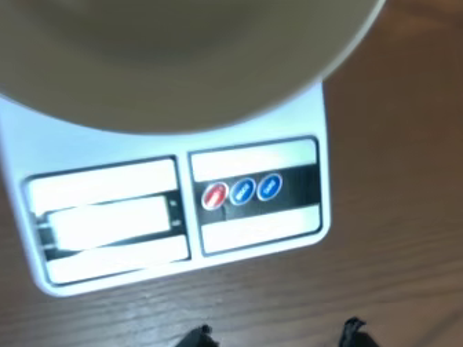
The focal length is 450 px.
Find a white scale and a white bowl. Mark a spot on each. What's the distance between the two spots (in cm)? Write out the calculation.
White scale: at (142, 207), depth ≈ 21.4 cm
White bowl: at (135, 40), depth ≈ 18.7 cm
Offset in the image plane ≈ 7.1 cm
Depth offset = 21.4 − 18.7 = 2.7 cm
Straight-line distance = √(offset in the image plane² + depth offset²) = √(7.1² + 2.7²) = 7.6 cm
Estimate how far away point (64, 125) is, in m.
0.20
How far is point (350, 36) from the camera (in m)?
0.14
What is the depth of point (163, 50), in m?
0.19
